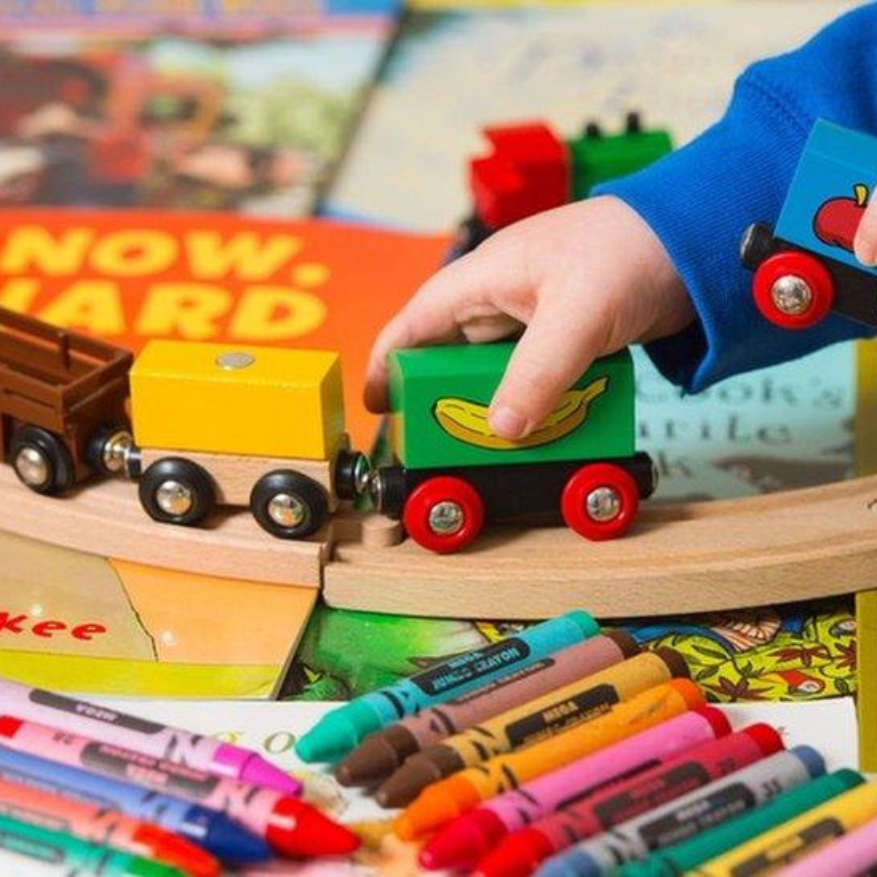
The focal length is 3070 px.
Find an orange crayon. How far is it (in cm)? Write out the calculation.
Location: (542, 756)
Edges: (395, 826), (695, 686)
Size in the image = sqrt((695 - 395)**2 + (826 - 686)**2) = 331 px
Actual size ~ 7.3 cm
Depth = focal length * actual size / size in the image = 3070 * 7.3 / 331 = 67.7 cm
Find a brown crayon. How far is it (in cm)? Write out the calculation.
Location: (532, 722)
Edges: (376, 796), (679, 655)
Size in the image = sqrt((679 - 376)**2 + (796 - 655)**2) = 334 px
Actual size ~ 7.6 cm
Depth = focal length * actual size / size in the image = 3070 * 7.6 / 334 = 69.9 cm
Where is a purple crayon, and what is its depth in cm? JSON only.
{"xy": [98, 724], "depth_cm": 68.6}
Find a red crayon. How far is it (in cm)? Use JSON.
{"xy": [186, 783], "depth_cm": 66.7}
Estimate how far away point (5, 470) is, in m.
0.803
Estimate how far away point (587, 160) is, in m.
0.946
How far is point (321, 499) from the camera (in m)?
0.767
